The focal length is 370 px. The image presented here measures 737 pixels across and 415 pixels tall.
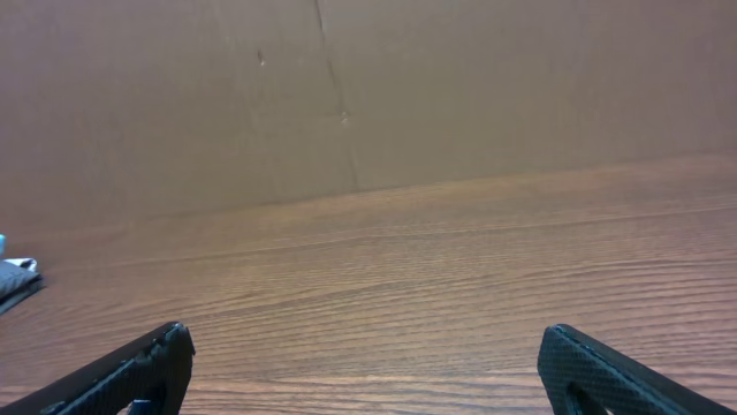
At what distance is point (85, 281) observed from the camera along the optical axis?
53.6 cm

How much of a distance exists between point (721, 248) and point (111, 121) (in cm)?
83.8

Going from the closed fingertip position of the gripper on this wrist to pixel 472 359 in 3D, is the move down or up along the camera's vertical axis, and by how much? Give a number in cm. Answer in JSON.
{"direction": "down", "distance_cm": 8.9}

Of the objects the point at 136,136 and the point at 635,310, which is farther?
the point at 136,136

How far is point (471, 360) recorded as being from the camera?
0.30 m

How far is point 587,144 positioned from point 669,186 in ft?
0.41

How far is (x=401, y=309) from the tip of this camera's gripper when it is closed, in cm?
28.5

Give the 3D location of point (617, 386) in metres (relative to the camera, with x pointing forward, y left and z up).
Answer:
(0.067, -0.046, -0.033)

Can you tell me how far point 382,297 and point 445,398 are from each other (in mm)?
130

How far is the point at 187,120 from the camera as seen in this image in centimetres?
60.9

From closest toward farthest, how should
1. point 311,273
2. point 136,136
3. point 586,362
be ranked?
point 586,362
point 311,273
point 136,136

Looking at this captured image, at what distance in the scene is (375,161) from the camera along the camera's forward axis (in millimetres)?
618

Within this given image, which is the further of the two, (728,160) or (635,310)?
(728,160)

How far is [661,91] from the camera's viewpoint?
52.4cm

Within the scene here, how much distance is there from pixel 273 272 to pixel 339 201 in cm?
19.7

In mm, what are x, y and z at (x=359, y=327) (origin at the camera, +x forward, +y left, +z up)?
(357, 5, -117)

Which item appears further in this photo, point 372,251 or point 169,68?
point 169,68

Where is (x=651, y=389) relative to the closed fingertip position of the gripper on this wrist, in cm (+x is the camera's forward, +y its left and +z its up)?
(-3.4, -4.7, 0.5)

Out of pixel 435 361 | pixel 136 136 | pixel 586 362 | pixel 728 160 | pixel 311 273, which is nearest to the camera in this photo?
pixel 586 362

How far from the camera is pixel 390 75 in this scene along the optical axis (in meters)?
0.55

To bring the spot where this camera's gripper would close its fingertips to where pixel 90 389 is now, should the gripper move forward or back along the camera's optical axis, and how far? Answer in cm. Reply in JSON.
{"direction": "back", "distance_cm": 3.3}

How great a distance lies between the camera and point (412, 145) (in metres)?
0.60

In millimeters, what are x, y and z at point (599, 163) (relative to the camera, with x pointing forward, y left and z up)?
(580, -366, 67)

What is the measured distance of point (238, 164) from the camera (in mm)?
641

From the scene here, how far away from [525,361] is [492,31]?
16.72 inches

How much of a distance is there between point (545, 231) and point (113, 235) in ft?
2.33

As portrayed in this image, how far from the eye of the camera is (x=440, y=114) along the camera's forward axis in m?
0.57
